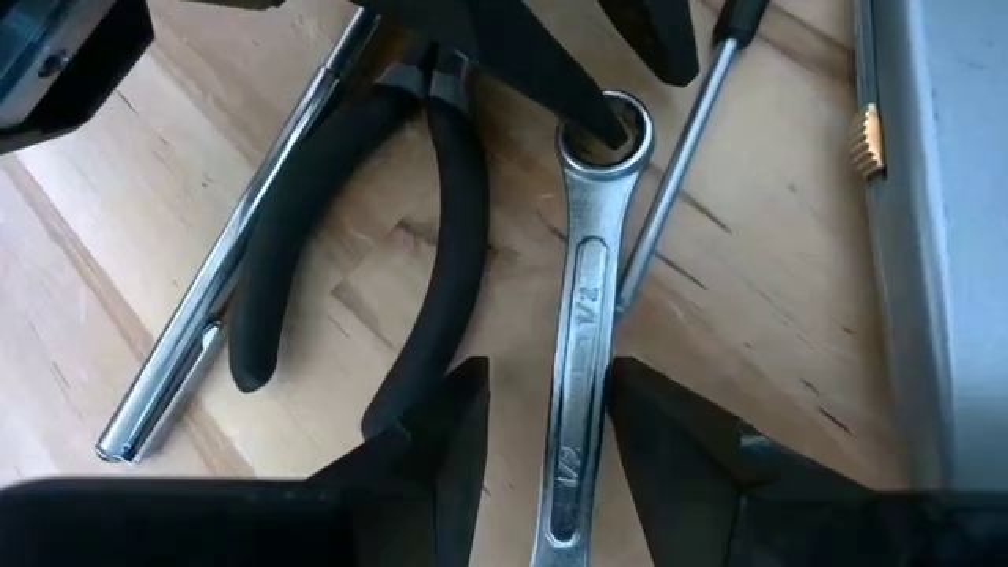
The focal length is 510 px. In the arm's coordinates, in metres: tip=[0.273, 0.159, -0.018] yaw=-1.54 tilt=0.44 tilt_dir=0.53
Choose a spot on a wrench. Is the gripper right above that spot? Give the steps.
Wrench: at (585, 339)
Spot straight below the gripper: (556, 372)
Gap right in the image ≈ 0.007 m
Gap up in the image ≈ 0.008 m
Image right, in the arm's axes = (cos(yaw), sin(yaw)) = (cos(-1.54), sin(-1.54)) = (0.031, -1.000)
Image up, in the arm's axes = (-sin(yaw), cos(yaw)) = (1.000, 0.031)
Move = gap right * image right + gap up * image up = 0.007 * (0.031, -1.000) + 0.008 * (1.000, 0.031) = (0.008, -0.007) m
Goal = tip + move = (0.273, 0.159) + (0.008, -0.007) = (0.281, 0.152) m
Length of the move = sqrt(0.008^2 + (-0.007)^2) = 0.011 m
Lined up (within 0.02 m)? 0.011 < 0.02, so yes
